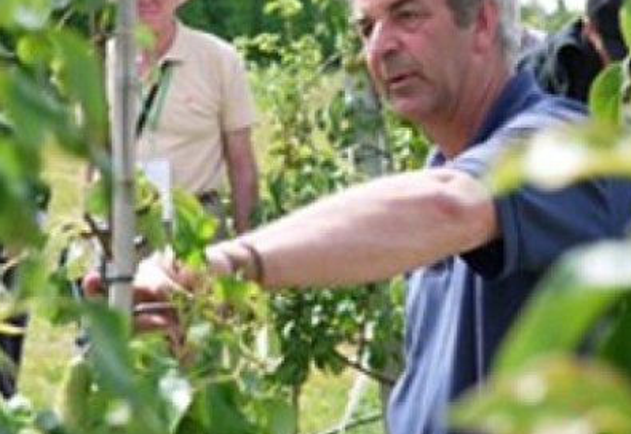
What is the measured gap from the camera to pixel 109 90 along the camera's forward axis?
244 centimetres

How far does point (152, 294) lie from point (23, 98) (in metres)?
1.60

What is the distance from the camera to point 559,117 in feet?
8.20

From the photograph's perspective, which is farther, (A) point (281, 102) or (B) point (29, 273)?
(A) point (281, 102)

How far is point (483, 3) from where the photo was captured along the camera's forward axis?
8.89 ft

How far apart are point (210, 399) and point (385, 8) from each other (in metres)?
0.71

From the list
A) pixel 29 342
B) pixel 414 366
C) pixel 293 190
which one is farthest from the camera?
pixel 29 342

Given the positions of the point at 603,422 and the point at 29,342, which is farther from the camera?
the point at 29,342

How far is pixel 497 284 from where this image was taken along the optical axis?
7.96ft

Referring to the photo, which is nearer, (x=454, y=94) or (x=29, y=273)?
(x=29, y=273)

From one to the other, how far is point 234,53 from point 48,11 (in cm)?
273

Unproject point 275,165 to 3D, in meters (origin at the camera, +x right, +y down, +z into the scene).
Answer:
(-0.12, -0.15, 6.03)

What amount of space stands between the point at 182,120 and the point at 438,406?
2572 mm

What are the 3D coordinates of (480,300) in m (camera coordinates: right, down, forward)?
(0.19, 0.10, 2.44)

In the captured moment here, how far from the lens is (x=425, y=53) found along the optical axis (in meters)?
2.64

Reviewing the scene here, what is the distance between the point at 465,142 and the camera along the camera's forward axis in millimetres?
2673

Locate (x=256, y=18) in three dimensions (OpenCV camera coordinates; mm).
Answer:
(-695, -2341, 24521)

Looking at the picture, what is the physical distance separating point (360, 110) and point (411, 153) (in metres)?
0.21

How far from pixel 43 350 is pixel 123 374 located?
25.1 feet

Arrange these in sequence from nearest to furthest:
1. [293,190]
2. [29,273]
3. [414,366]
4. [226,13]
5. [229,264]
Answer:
1. [29,273]
2. [229,264]
3. [414,366]
4. [293,190]
5. [226,13]

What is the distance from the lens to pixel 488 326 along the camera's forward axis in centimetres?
243

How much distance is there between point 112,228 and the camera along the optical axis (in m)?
2.24

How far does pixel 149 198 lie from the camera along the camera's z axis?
8.16ft
